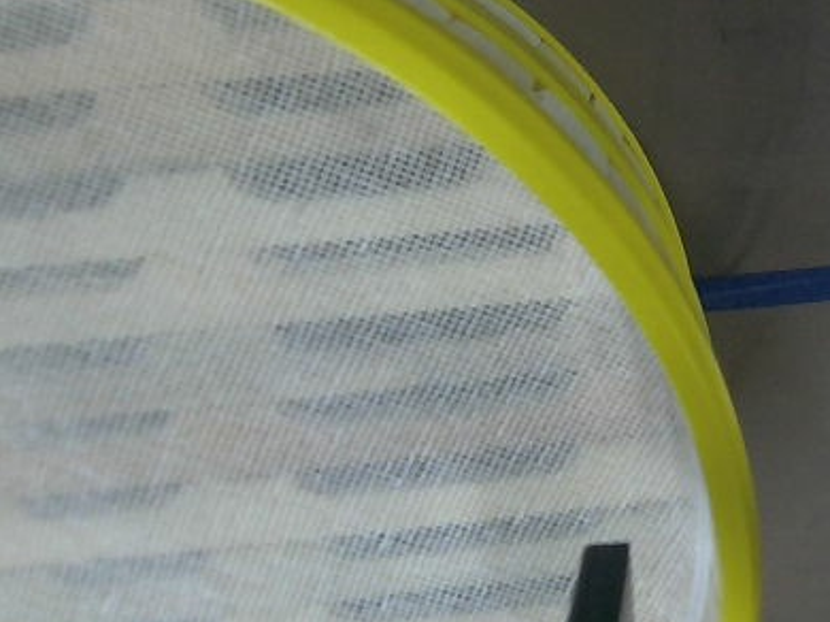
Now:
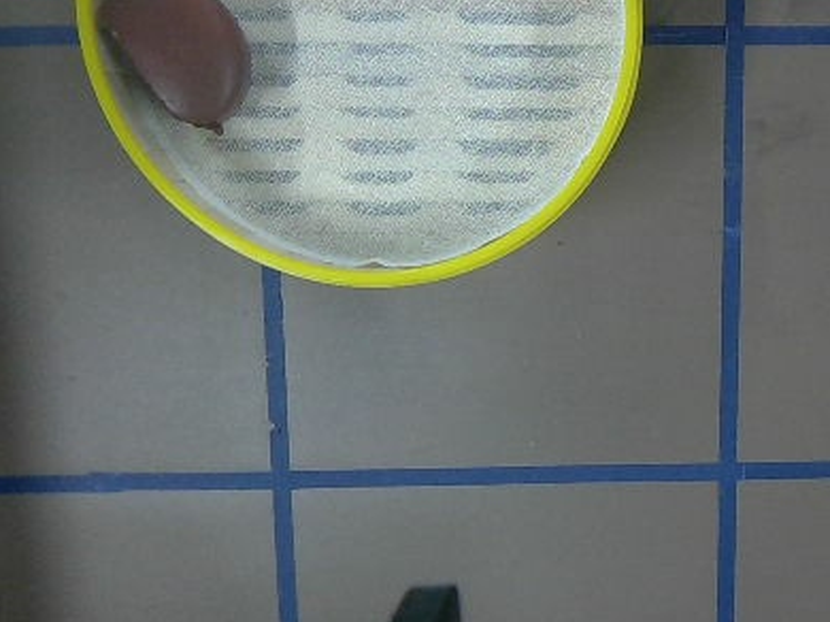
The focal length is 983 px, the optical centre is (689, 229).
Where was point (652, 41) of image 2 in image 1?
[717, 309]
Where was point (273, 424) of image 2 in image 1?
out of view
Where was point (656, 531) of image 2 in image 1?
out of view
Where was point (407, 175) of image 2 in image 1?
out of view
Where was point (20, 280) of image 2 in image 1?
out of view
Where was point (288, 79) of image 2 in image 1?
out of view
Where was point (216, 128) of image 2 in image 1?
out of view
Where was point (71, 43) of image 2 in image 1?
out of view
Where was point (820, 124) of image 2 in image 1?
out of view
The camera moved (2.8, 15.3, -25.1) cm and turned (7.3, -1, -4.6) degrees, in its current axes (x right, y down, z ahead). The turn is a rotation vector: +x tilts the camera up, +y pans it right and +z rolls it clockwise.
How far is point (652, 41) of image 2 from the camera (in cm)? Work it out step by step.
Same point in image 1: (717, 309)
Lens distortion: small
Without the rotation = (717, 309) rotated by (-7.3, 1, 4.6) degrees = (723, 440)
Parallax in y = 440 - 41 = 399 px
Pixels from centre = 440 - 229 = 211 px
Depth = (focal length * move down - pixels from centre * move ahead) / parallax = (983 * 15.3 - 211 * (-25.1)) / 399 = (15039.9 - (-5296.1)) / 399 = 20336 / 399 = 51.0 cm
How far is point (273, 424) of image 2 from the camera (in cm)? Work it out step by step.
Same point in image 1: out of view, so can't triangulate
Depth by eye: about 53.1 cm
